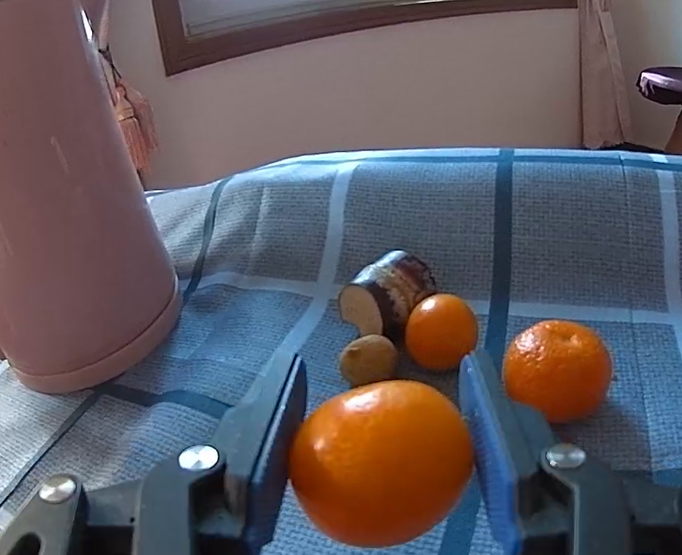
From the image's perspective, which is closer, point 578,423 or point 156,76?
point 578,423

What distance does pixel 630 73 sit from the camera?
1973 millimetres

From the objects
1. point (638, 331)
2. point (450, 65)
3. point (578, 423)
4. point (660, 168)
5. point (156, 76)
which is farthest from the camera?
point (450, 65)

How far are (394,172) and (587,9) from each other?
213.5 centimetres

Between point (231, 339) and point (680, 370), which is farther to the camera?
point (231, 339)

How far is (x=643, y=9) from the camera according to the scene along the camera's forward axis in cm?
175.5

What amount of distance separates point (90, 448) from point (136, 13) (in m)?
0.905

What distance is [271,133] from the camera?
113.2 cm

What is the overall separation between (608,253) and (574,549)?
0.232 m

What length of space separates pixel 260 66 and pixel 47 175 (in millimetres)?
938

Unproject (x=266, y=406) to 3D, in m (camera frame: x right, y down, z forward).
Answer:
(-0.015, 0.026, 0.097)

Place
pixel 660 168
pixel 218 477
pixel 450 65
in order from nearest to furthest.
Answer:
pixel 218 477
pixel 660 168
pixel 450 65

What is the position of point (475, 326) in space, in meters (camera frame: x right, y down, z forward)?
(0.063, 0.024, 0.224)

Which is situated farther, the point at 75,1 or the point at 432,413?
the point at 75,1

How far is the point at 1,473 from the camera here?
0.642 feet

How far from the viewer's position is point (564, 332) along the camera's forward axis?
18.7 centimetres

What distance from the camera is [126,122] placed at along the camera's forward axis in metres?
0.786

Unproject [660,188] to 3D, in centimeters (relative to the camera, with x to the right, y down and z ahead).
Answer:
(19.2, -5.1, 24.3)

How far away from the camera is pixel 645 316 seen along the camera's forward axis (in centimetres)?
22.6

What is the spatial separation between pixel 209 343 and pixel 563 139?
2.157 meters

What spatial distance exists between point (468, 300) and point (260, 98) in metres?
0.957

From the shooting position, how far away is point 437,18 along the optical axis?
1323mm

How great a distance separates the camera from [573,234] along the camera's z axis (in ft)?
0.845
